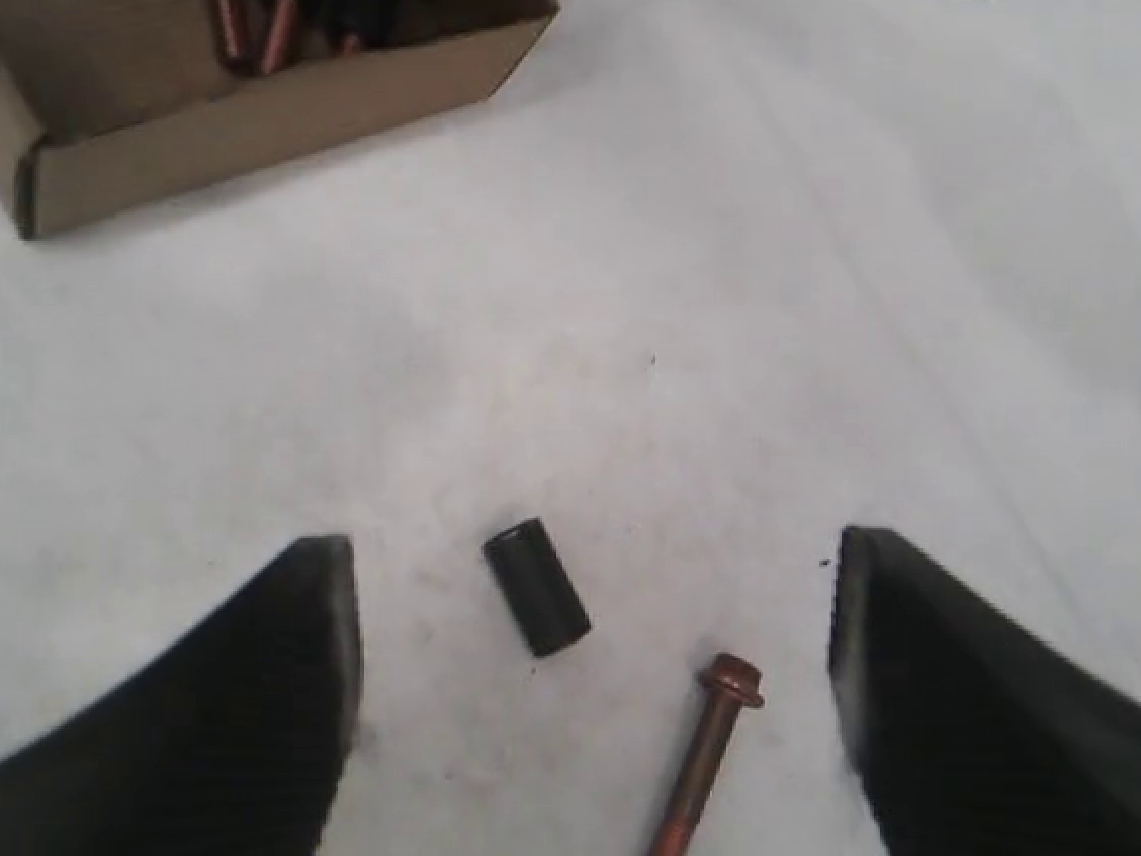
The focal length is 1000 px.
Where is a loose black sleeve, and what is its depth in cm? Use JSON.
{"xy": [539, 585], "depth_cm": 27.1}
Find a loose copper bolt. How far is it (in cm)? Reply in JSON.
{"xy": [705, 761], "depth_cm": 28.4}
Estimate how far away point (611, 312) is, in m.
0.333
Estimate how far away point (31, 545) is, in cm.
23.0
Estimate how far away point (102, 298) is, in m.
0.257
